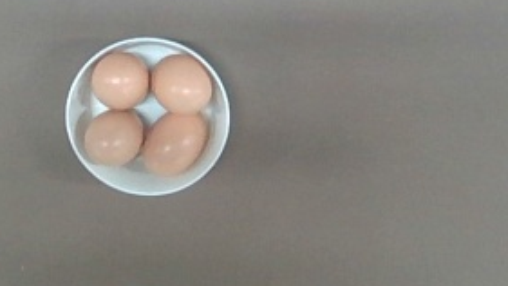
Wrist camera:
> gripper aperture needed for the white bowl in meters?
0.119
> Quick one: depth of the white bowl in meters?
0.521
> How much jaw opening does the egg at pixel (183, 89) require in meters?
0.046
